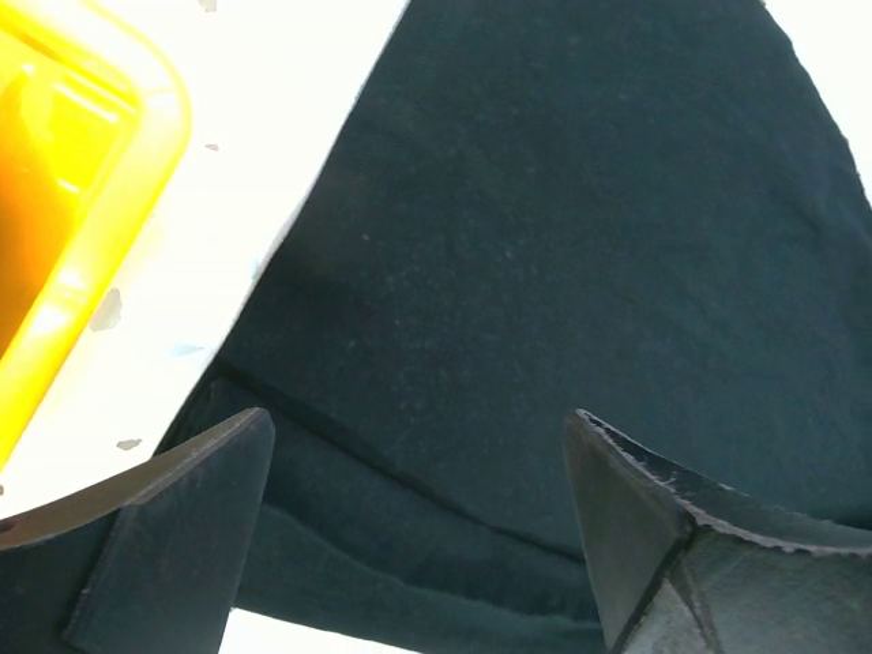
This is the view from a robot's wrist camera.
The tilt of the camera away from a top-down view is 28 degrees.
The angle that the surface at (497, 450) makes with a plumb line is 90 degrees.
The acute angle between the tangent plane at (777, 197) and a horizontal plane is 1 degree.
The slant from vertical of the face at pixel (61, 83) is 88 degrees.
